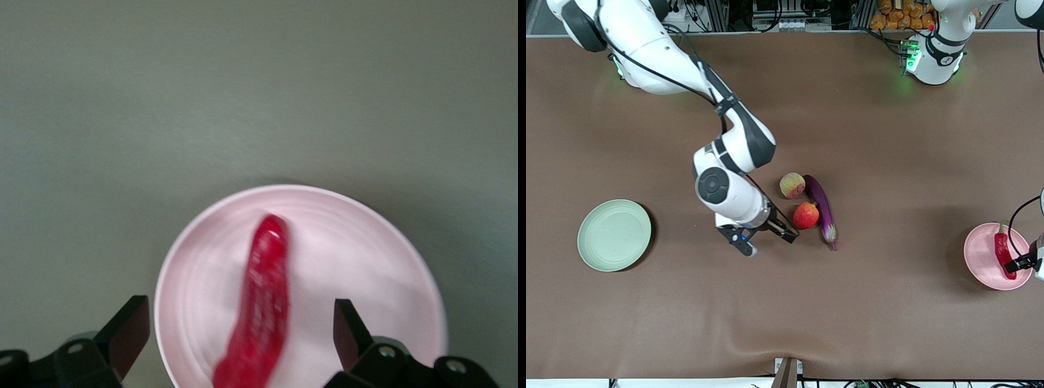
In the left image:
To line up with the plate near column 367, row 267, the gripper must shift right.
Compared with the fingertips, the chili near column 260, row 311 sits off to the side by 0.010 m right.
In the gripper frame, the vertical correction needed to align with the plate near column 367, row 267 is 0.010 m up.
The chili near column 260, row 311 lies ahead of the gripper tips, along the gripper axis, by 0.048 m.
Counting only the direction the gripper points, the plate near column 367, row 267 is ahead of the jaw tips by 0.052 m.
